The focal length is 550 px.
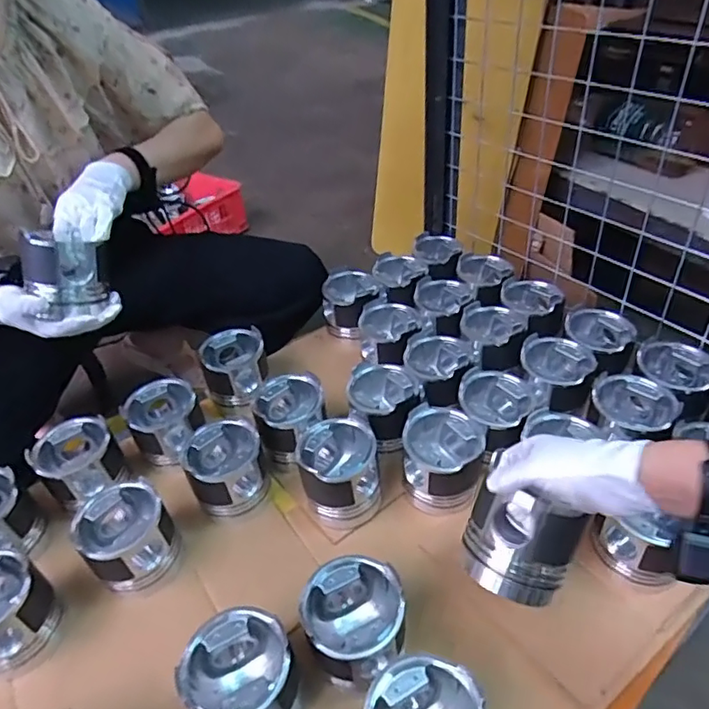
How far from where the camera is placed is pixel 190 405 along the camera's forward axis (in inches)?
29.74

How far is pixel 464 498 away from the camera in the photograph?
674mm

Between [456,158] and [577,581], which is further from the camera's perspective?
[456,158]

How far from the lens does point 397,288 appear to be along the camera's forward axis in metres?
0.931

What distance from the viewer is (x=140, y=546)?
600 mm

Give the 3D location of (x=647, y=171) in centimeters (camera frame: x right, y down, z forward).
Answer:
(52.4, -32.7, 97.5)

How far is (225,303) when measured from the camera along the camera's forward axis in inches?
38.23

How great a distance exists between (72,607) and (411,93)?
1147 millimetres

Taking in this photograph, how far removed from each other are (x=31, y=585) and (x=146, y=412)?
262 mm

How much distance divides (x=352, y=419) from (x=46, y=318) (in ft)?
1.304

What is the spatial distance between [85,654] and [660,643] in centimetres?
60.8

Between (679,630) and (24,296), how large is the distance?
824mm

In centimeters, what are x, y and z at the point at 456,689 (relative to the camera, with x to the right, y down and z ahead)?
(8.9, 29.3, 47.7)

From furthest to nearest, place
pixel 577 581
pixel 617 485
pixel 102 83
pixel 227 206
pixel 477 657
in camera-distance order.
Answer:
pixel 227 206, pixel 102 83, pixel 577 581, pixel 477 657, pixel 617 485

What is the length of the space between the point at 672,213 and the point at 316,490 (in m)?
0.708

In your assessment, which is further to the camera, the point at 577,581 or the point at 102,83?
the point at 102,83

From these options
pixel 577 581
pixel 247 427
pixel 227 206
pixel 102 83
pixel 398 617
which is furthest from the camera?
pixel 227 206

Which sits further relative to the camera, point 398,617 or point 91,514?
point 91,514

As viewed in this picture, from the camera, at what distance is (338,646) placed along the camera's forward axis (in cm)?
49.4

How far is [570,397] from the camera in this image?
758 mm

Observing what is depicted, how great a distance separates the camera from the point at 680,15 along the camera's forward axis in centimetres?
93.3

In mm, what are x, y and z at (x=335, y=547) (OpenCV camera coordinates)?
(-23, 234, 662)

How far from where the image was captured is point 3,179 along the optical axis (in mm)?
759
